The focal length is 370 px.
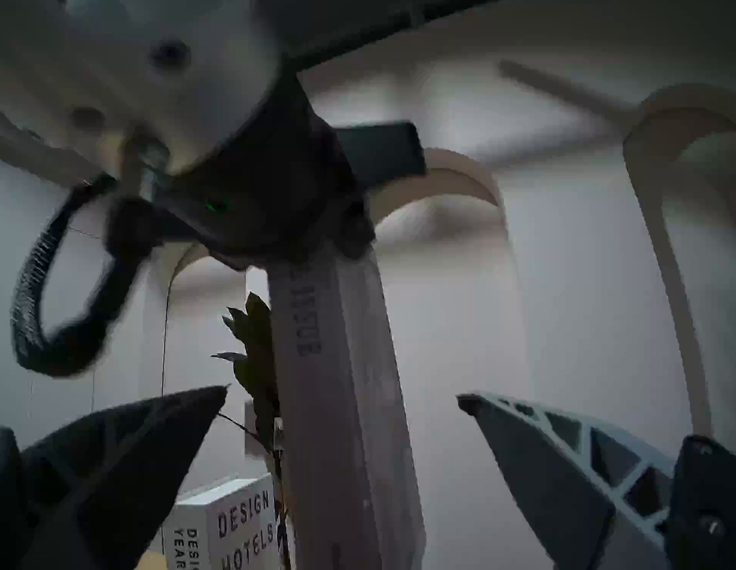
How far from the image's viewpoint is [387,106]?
186.3 cm

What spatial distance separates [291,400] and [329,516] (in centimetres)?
5.8

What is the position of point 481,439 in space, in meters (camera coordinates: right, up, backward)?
(0.468, -0.632, -1.486)

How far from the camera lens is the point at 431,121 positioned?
1.744 meters

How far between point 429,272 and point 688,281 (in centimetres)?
107.1

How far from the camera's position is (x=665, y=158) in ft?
4.903

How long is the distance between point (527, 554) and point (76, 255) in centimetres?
291.8

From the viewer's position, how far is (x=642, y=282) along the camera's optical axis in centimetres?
125.8

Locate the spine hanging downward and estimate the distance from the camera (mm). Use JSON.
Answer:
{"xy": [340, 438], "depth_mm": 175}

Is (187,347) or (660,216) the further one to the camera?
(187,347)

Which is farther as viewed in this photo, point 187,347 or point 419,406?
point 187,347

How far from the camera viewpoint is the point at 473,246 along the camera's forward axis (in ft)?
5.588

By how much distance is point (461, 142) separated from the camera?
1657mm

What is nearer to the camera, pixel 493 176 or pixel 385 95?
pixel 493 176

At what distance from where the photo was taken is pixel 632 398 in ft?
3.865

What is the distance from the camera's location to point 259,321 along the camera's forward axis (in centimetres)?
139.6

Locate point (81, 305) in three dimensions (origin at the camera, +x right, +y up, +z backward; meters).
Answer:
(-1.825, -0.127, -2.121)

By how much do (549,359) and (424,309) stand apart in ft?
1.893
